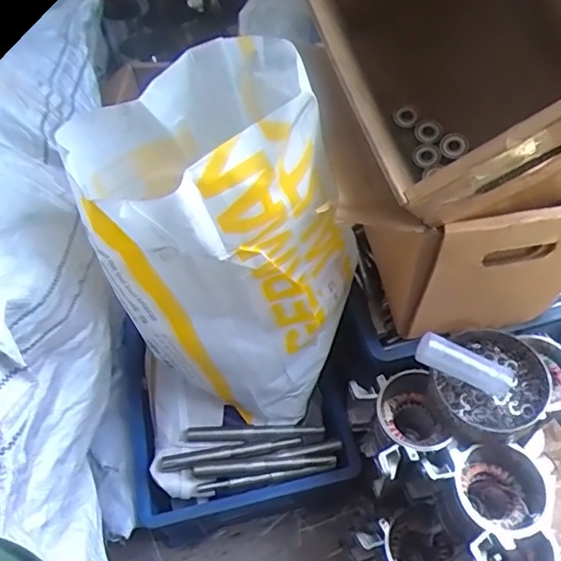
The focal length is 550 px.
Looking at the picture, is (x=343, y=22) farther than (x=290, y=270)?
Yes

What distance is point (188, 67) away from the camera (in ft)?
1.831

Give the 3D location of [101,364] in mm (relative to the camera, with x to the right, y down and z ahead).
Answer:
(-189, 88, 582)

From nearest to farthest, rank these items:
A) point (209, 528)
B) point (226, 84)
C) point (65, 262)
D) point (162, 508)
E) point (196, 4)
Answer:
point (65, 262), point (226, 84), point (162, 508), point (209, 528), point (196, 4)

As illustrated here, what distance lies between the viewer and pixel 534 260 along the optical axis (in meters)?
0.581

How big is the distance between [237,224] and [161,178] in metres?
0.165

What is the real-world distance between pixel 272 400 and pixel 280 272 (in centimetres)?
23.8

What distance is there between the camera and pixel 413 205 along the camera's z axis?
0.468m

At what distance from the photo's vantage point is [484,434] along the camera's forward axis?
23.49 inches

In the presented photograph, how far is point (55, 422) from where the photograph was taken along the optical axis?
1.744 ft

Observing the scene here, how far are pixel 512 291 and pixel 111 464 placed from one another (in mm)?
585

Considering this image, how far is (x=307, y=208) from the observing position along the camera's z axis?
52.1cm

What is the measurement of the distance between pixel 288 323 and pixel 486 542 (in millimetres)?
305

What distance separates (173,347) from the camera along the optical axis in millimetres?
651

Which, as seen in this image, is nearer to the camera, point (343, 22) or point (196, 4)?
point (343, 22)

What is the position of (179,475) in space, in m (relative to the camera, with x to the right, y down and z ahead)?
(-0.133, 0.258, 0.728)

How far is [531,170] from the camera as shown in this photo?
0.466 meters

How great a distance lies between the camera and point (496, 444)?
60.2 centimetres

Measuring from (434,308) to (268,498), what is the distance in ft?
1.101

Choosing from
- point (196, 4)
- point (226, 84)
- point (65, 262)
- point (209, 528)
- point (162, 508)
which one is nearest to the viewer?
point (65, 262)

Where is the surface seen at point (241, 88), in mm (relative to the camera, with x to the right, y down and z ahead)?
(-40, -197, 566)

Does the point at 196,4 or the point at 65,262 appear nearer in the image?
the point at 65,262

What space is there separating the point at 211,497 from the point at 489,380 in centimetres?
38.2
